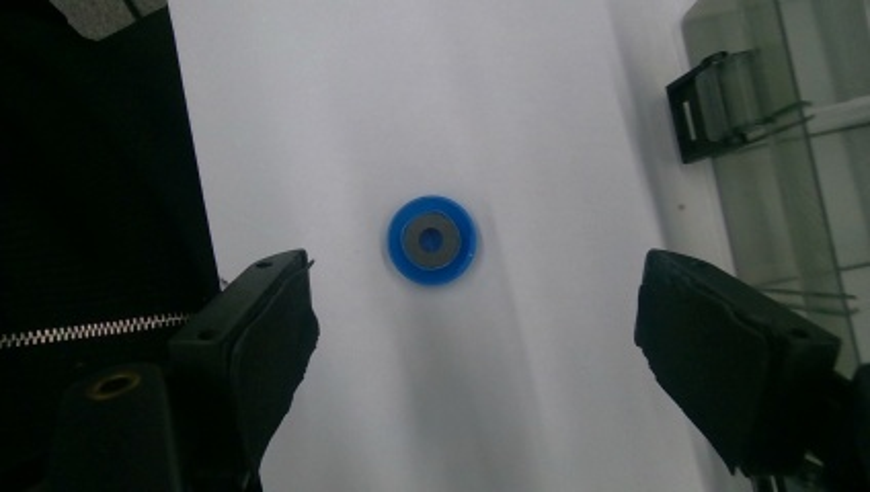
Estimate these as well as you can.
check: width of the blue disc < 0.7 inches? True or false?
Answer: False
